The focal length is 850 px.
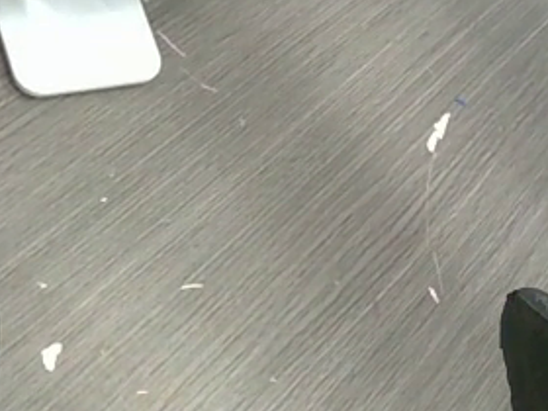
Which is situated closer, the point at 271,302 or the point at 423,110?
the point at 271,302

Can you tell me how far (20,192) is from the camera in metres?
0.33

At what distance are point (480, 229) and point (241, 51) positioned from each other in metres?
0.15

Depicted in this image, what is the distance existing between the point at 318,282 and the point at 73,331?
11.4 centimetres

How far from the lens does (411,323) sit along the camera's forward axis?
0.40 m

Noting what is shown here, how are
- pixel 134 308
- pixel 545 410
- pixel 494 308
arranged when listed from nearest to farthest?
pixel 545 410, pixel 134 308, pixel 494 308

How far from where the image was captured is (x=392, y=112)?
438 millimetres

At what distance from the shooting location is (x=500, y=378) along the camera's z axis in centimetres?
41.0

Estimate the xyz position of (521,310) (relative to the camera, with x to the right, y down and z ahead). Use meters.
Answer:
(0.041, 0.017, 0.140)

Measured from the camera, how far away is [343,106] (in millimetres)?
425

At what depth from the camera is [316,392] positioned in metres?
0.36

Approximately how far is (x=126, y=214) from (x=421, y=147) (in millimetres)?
168

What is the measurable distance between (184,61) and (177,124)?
1.31 inches

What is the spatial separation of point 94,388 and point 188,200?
0.09 meters

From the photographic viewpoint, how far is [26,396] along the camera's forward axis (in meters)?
0.31

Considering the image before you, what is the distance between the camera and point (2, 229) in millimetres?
324

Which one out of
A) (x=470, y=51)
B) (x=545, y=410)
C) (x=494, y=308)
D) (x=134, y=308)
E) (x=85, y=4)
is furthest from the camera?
(x=470, y=51)

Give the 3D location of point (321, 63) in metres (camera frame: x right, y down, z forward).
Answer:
(0.024, -0.072, 0.429)

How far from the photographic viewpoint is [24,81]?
0.34m

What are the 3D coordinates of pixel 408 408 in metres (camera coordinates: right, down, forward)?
(0.060, 0.091, 0.381)

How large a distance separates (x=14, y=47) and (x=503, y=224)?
0.26m

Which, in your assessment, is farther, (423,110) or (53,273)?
(423,110)

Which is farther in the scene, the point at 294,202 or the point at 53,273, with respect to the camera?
the point at 294,202
